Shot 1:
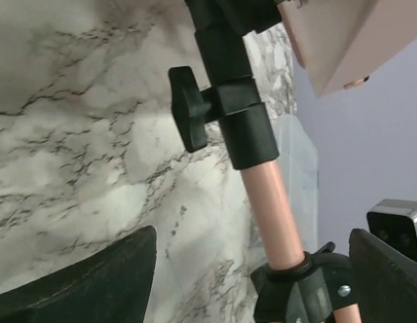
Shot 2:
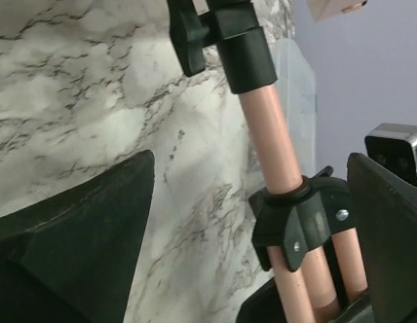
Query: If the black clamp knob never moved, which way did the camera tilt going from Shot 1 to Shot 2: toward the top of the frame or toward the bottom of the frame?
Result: toward the bottom of the frame
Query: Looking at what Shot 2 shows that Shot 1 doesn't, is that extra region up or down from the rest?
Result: down
